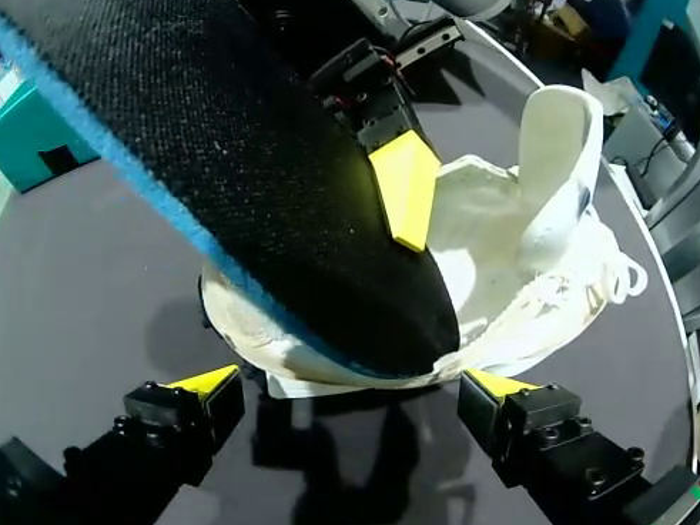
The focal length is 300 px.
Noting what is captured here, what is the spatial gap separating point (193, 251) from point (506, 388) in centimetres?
22.6

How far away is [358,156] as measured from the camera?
0.321 feet

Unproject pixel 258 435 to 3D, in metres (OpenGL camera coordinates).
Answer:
(-0.058, -0.107, -0.159)

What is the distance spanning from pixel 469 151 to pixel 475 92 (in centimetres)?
15.2

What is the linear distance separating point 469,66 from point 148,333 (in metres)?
0.56

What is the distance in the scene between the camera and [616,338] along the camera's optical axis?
192 millimetres

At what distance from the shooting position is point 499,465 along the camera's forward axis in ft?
0.23

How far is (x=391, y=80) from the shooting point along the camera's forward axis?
118mm

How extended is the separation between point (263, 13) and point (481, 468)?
11.27 inches

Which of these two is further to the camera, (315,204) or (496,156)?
(496,156)

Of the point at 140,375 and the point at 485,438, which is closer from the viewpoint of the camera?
the point at 485,438

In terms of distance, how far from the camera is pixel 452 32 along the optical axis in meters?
0.11

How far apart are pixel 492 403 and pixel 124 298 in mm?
255

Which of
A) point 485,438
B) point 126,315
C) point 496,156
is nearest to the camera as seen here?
point 485,438

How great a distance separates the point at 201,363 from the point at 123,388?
7.5 cm

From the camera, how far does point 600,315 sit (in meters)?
0.20

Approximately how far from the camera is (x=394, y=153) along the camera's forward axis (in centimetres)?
10.3

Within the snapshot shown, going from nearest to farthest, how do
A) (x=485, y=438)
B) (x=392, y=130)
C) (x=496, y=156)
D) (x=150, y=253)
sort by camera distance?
(x=485, y=438)
(x=392, y=130)
(x=150, y=253)
(x=496, y=156)

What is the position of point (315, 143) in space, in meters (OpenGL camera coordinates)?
(-0.009, 0.032, -0.077)

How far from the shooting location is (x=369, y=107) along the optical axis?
0.12 meters

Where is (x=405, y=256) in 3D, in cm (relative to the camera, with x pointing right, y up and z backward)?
(1.9, 0.2, -10.3)

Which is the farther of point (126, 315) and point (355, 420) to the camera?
point (126, 315)

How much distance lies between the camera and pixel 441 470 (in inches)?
5.98
